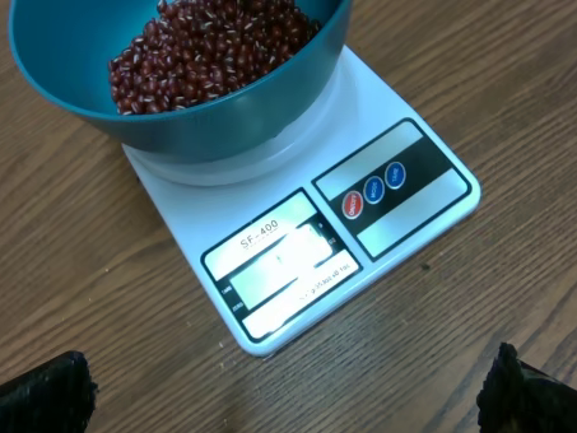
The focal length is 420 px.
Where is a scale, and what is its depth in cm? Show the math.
Location: (298, 217)
Endpoints: (186, 257), (417, 115)
Size in pixels = √((417 − 186)² + (257 − 115)²) = 271 px
Physical size ≈ 15.2 cm
Depth = focal length × physical size / size in pixels = 420 × 15.2 / 271 = 23.6 cm
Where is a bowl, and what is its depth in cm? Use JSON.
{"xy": [69, 33], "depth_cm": 22.3}
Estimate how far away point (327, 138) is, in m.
0.236
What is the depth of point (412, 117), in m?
0.235
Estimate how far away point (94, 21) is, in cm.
23.8
